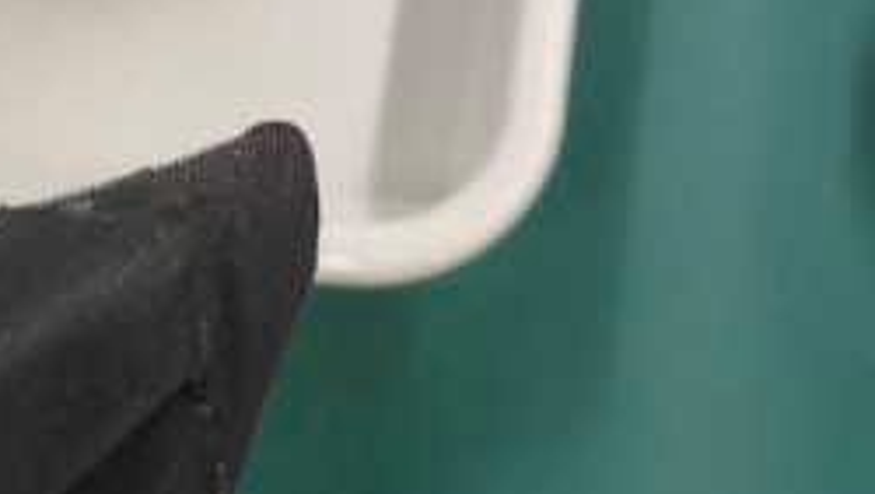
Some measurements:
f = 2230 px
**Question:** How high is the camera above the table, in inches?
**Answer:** 16.1

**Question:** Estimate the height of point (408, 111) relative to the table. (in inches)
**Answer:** 0.0

